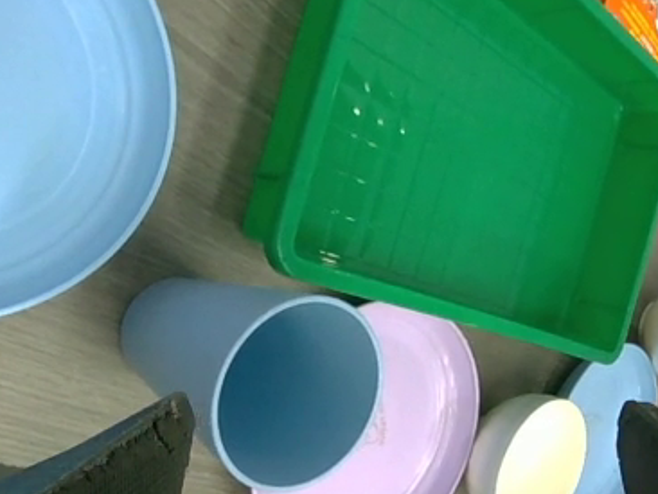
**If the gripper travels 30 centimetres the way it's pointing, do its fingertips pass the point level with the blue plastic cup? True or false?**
true

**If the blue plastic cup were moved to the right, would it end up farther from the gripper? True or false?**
false

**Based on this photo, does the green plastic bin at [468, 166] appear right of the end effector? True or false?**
true

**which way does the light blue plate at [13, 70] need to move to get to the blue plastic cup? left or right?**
right

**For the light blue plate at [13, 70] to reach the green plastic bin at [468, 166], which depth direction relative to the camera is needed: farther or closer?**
farther

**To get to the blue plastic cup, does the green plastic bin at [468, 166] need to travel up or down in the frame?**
down

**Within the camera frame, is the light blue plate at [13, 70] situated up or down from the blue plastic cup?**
up

